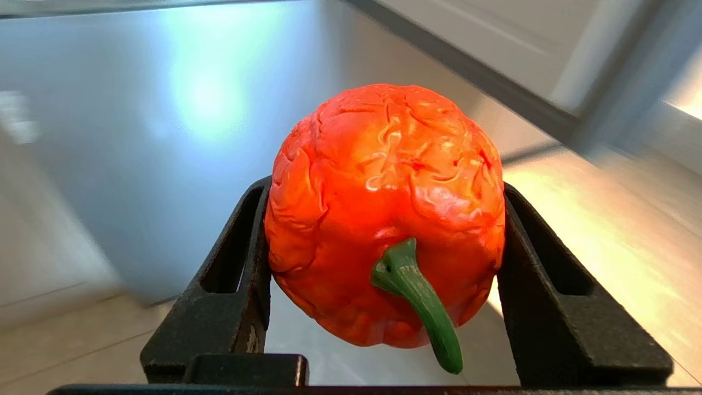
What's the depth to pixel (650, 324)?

106.9 centimetres.

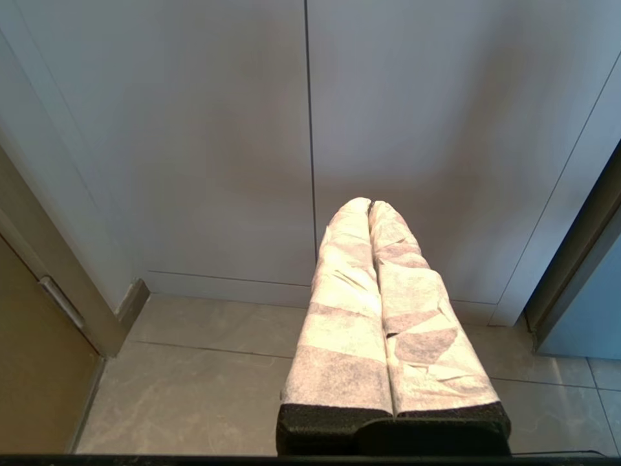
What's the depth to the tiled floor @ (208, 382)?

102.9 centimetres.

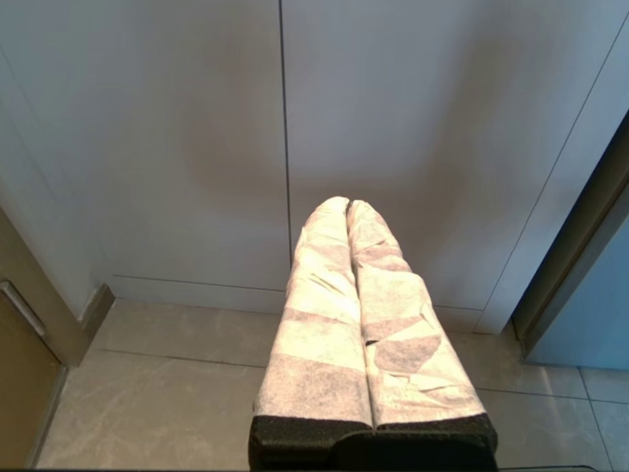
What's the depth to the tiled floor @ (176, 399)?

100.2 centimetres.

